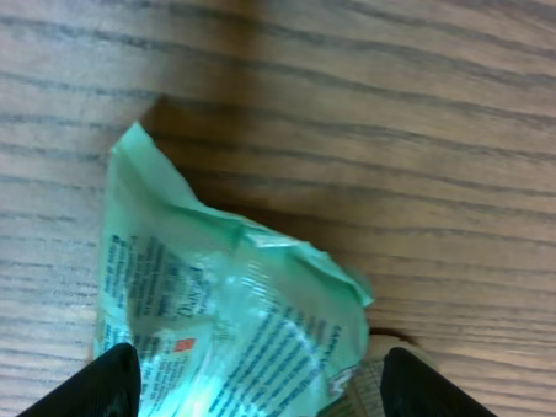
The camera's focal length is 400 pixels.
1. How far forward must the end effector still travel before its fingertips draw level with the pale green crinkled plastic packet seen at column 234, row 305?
Around 1.2 centimetres.
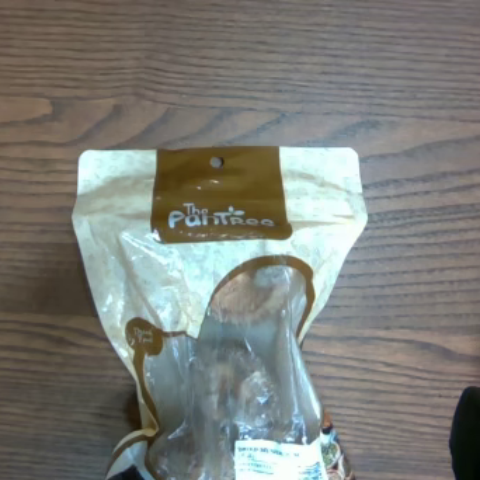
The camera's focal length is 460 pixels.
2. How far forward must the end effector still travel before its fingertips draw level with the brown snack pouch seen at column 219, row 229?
Around 13.8 centimetres.
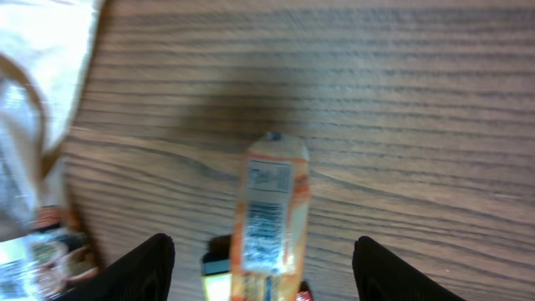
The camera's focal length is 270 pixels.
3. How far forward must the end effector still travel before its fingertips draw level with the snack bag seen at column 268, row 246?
Around 0.8 centimetres.
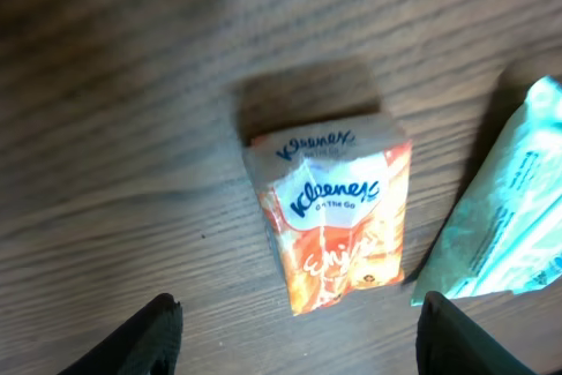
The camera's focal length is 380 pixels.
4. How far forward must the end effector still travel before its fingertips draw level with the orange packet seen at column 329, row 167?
Around 3.3 centimetres.
